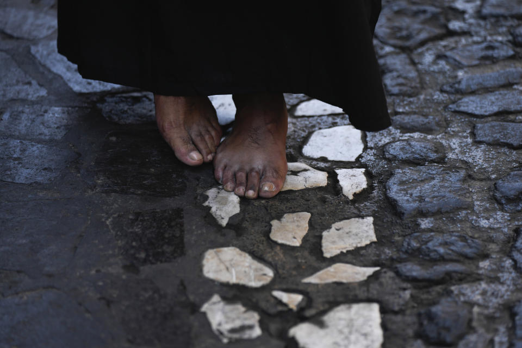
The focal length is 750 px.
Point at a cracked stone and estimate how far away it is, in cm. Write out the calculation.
Location: (67, 69)
Opposite edges: (31, 46), (110, 89)
Apparent span = sqrt((110 - 31)^2 + (89 - 46)^2) = 90 px
True span ≈ 16.3 cm
Depth = focal length * true span / apparent span = 750 * 16.3 / 90 = 135.8 cm
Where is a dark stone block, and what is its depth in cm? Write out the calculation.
Location: (139, 165)
Opposite edges: (98, 154), (185, 176)
Apparent span = sqrt((185 - 98)^2 + (176 - 154)^2) = 90 px
True span ≈ 12.9 cm
Depth = focal length * true span / apparent span = 750 * 12.9 / 90 = 107.5 cm
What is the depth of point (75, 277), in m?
0.897
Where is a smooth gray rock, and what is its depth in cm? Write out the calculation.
Location: (427, 190)
Opposite edges: (387, 190), (468, 191)
Apparent span = sqrt((468 - 387)^2 + (191 - 190)^2) = 81 px
True span ≈ 11.1 cm
Depth = focal length * true span / apparent span = 750 * 11.1 / 81 = 102.8 cm
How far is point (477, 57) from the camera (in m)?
1.365
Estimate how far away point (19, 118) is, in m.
1.191
